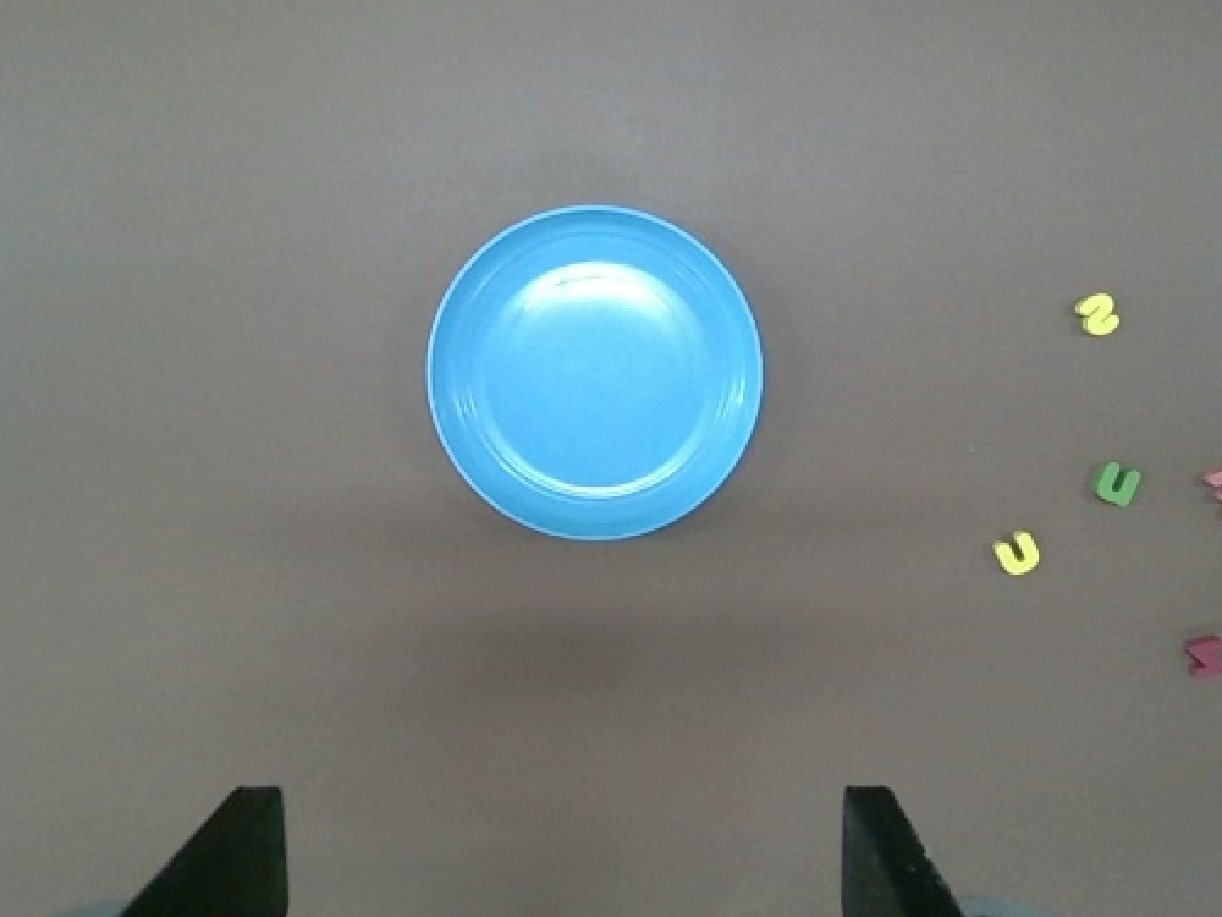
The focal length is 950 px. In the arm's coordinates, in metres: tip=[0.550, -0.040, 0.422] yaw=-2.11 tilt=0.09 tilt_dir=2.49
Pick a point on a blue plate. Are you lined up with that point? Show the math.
Blue plate: at (595, 346)
Where the gripper would land: (616, 427)
Gap right in the image: about -0.012 m
Gap up in the image: about 0.050 m
Image right, in the arm's axes = (cos(yaw), sin(yaw)) = (cos(-2.11), sin(-2.11)) = (-0.513, -0.858)
Image up, in the arm's axes = (-sin(yaw), cos(yaw)) = (0.858, -0.513)
Move = gap right * image right + gap up * image up = -0.012 * (-0.513, -0.858) + 0.050 * (0.858, -0.513) = (0.049, -0.015) m
New position = tip + move = (0.550, -0.040) + (0.049, -0.015) = (0.599, -0.055) m
Length of the move = sqrt(0.049^2 + (-0.015)^2) = 0.051 m
Lined up (within 0.02 m)? 0.051 >= 0.02, so no
